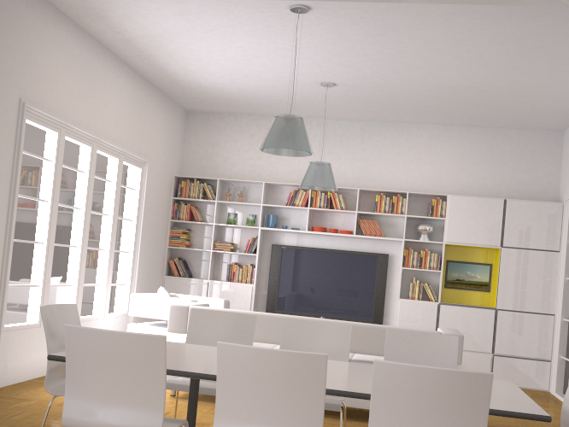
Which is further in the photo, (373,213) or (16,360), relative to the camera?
(373,213)

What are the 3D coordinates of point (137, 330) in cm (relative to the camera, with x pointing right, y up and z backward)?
(-165, -131, -836)

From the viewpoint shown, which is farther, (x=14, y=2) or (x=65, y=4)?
(x=65, y=4)

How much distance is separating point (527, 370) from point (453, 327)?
1081 mm

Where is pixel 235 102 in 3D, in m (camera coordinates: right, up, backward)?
(-0.68, 1.53, -10.48)

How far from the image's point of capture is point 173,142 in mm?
10819

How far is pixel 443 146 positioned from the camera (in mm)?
10793

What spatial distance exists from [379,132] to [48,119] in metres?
5.30

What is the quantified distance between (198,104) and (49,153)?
389cm

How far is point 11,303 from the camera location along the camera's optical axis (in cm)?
669

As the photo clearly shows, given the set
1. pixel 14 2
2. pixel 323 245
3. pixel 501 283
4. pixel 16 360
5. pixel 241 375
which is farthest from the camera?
pixel 323 245

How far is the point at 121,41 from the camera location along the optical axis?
7993mm

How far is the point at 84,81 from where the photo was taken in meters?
7.76

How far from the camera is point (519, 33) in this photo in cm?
676

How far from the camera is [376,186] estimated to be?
10892 millimetres

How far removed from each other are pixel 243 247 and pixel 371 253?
72.9 inches

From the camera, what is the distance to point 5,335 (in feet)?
21.4

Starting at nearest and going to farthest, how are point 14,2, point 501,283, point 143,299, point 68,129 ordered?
point 14,2, point 68,129, point 143,299, point 501,283

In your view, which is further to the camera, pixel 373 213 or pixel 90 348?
pixel 373 213

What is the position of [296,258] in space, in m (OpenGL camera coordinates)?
(0.18, -0.64, -10.80)

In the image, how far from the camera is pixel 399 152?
35.7 ft

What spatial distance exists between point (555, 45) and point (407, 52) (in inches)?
53.5

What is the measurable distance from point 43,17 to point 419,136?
578 centimetres
